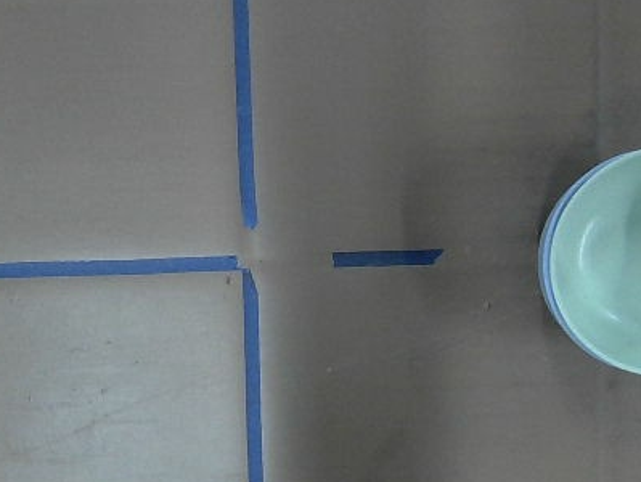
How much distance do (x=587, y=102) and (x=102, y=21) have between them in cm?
31.7

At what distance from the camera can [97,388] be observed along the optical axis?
1.568 feet

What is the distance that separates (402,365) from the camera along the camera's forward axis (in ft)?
1.611

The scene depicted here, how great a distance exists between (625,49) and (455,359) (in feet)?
0.756

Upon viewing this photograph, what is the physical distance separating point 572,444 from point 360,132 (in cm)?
25.1

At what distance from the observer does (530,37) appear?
1.622 ft

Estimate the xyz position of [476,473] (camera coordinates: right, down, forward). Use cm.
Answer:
(10.4, 15.5, 49.5)

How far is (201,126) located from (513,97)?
0.666 feet

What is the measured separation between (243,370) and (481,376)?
0.517ft

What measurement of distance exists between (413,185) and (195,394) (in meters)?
0.198

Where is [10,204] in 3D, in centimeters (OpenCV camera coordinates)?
(-20.0, -2.3, 47.4)

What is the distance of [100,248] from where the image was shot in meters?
0.478

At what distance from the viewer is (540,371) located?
0.498m

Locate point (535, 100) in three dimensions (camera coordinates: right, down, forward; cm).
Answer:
(14.0, -9.1, 49.6)

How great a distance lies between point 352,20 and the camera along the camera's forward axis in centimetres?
48.7

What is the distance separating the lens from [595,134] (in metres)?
0.499

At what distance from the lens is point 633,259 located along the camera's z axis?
49.2 cm

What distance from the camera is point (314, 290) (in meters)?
0.487
